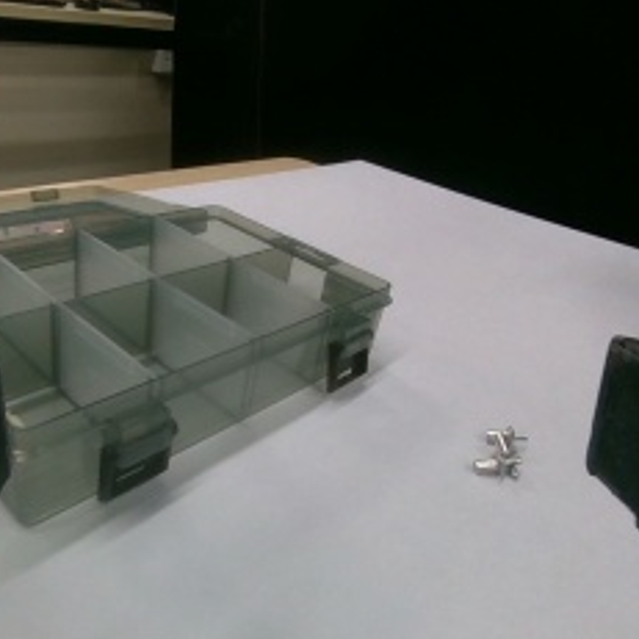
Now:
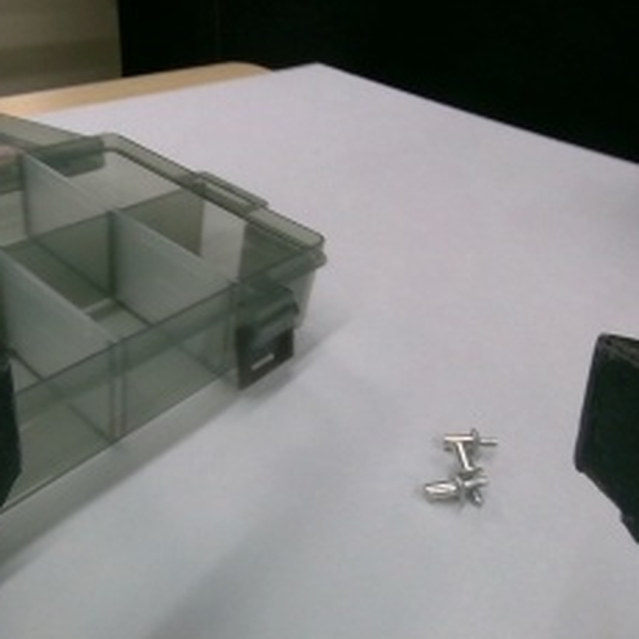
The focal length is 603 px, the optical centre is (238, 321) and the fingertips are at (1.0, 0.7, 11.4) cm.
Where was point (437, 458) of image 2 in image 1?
[481, 447]
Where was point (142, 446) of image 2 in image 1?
[260, 425]
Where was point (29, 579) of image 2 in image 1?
[192, 501]
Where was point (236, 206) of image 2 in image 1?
[318, 261]
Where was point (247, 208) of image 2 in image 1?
[327, 263]
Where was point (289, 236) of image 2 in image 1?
[361, 283]
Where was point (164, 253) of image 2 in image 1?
[271, 288]
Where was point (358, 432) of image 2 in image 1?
[419, 427]
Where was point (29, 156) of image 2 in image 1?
[160, 218]
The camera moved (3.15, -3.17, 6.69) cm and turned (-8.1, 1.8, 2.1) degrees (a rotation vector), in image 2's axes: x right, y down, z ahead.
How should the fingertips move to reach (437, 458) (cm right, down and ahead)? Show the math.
Match in image 1: (481, 447)
Lens distortion: small
With the camera's turn undone = (481, 447) rotated by (8.1, -1.8, -2.1) degrees = (458, 351)
Disparity in y = 351 − 458 = -107 px
Pixels from centre = 351 − 321 = 30 px
Depth = (focal length × move down − pixels from centre × move ahead) ÷ disparity = (603 × (-3.17) − 30 × 6.69) ÷ (-107) = (-1911.51 − 200.7) ÷ (-107) = -2112.21 ÷ (-107) = 19.7 cm
Right of the camera = (x − centre x) × depth ÷ focal length = (437 − 238) × 19.7 ÷ 603 = 6.5 cm
Down from the camera = (y − centre y) × depth ÷ focal length = (458 − 321) × 19.7 ÷ 603 = 4.5 cm
Offset = (right, down, depth) − fingertips = (6.5, 4.5, 19.7) − (1.0, 0.7, 11.4) = (5.5, 3.8, 8.3) cm
Between the fingers? no
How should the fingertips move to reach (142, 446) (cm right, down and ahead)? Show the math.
Match in image 1: (260, 425)
Lens distortion: small
With the camera's turn undone = (260, 425) rotated by (8.1, -1.8, -2.1) degrees = (243, 338)
Disparity in y = 338 − 446 = -108 px
Pixels from centre = 338 − 321 = 17 px
Depth = (focal length × move down − pixels from centre × move ahead) ÷ disparity = (603 × (-3.17) − 17 × 6.69) ÷ (-108) = (-1911.51 − 113.73) ÷ (-108) = -2025.24 ÷ (-108) = 18.8 cm
Right of the camera = (x − centre x) × depth ÷ focal length = (142 − 238) × 18.8 ÷ 603 = -3.0 cm
Down from the camera = (y − centre y) × depth ÷ focal length = (446 − 321) × 18.8 ÷ 603 = 3.9 cm
Offset = (right, down, depth) − fingertips = (-3.0, 3.9, 18.8) − (1.0, 0.7, 11.4) = (-4.0, 3.2, 7.4) cm
Between the fingers? no
